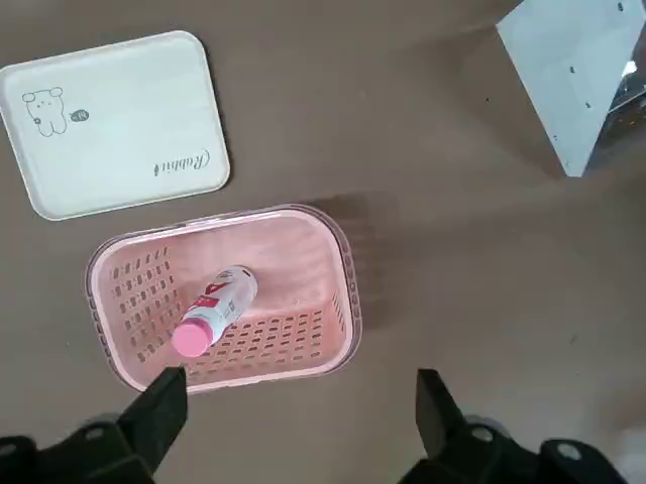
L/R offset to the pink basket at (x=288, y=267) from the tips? The left/right gap between the gripper fingers and the pink basket at (x=288, y=267) measures 2.2 in to the left.
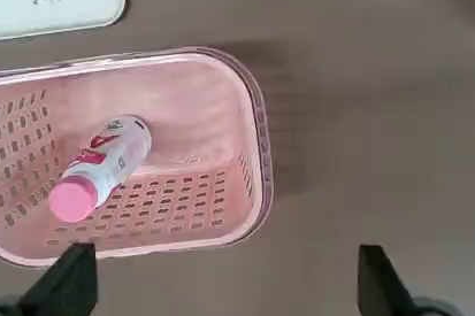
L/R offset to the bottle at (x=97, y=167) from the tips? The left/right gap between the gripper fingers and the bottle at (x=97, y=167) measures 5.8 in to the left.
